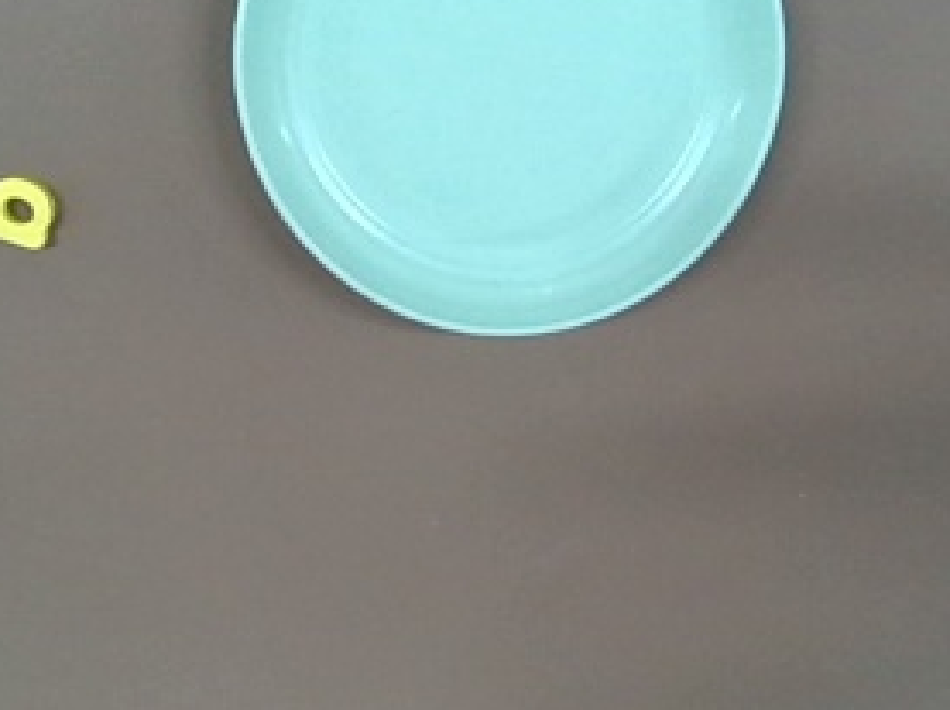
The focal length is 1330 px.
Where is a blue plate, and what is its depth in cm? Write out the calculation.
Pixel: (512, 18)
Edges: (238, 54), (783, 54)
Size in the image = 783 - 238 = 545 px
Physical size ~ 19.5 cm
Distance from the camera = focal length * physical size / size in the image = 1330 * 19.5 / 545 = 47.6 cm
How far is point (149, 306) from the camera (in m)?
0.523
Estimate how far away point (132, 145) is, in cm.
50.2
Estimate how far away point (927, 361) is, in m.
0.546
